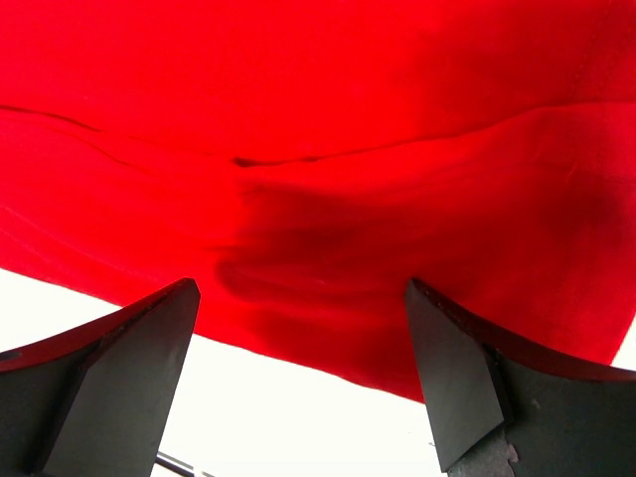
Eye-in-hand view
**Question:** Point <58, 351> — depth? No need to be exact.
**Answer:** 8 centimetres

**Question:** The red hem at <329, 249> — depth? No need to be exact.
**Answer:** 15 centimetres

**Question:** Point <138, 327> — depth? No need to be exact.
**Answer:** 10 centimetres

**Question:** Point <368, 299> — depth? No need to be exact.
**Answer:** 16 centimetres

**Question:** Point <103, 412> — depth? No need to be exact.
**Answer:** 8 centimetres

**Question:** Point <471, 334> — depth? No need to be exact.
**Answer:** 9 centimetres

